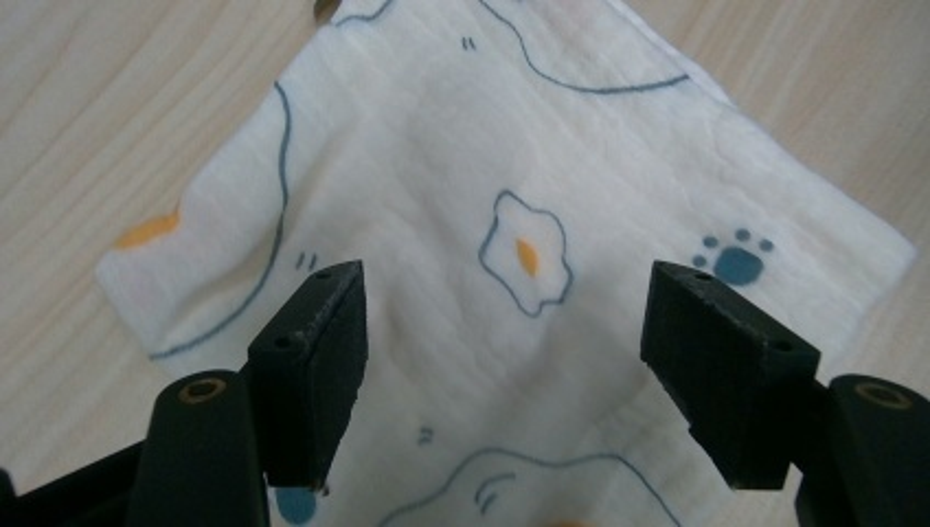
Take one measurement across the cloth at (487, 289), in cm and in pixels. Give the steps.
Physical size: about 15.8 cm
Opposite edges: (264, 103), (727, 489)
Size in the image = sqrt((727 - 264)^2 + (489 - 103)^2) = 603 px
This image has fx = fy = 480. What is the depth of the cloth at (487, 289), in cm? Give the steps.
Depth = focal length * physical size / size in the image = 480 * 15.8 / 603 = 12.6 cm
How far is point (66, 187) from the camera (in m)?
0.133
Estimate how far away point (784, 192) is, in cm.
12.3
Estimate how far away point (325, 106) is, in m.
0.133
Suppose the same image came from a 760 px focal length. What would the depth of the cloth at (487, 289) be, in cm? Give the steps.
Depth = focal length * physical size / size in the image = 760 * 15.8 / 603 = 19.9 cm
